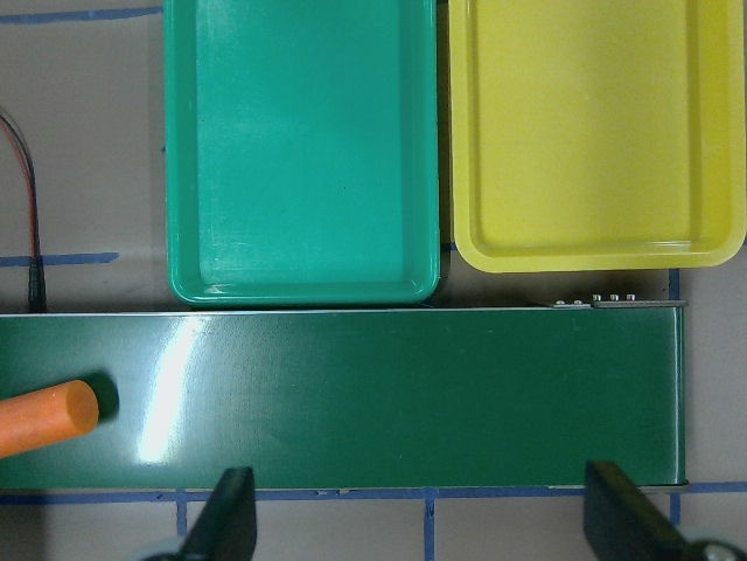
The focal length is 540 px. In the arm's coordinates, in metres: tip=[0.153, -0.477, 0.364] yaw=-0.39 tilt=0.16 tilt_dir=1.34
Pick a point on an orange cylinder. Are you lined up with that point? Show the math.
Orange cylinder: at (55, 414)
Spot straight below the gripper: (401, 364)
Offset right in the image ≈ -0.282 m
Offset up in the image ≈ -0.032 m
Image right, in the arm's axes = (cos(yaw), sin(yaw)) = (cos(-0.39), sin(-0.39)) = (0.925, -0.380)
Image up, in the arm's axes = (-sin(yaw), cos(yaw)) = (0.380, 0.925)
Move = offset right · image right + offset up · image up = -0.282 · (0.925, -0.380) + (-0.032) · (0.380, 0.925) = (-0.273, 0.078) m
Target = tip + move = (0.153, -0.477) + (-0.273, 0.078) = (-0.120, -0.399) m
Length of the move = √((-0.273)² + 0.078²) = 0.284 m
Lined up (within 0.02 m)? 0.284 ≥ 0.02, so no
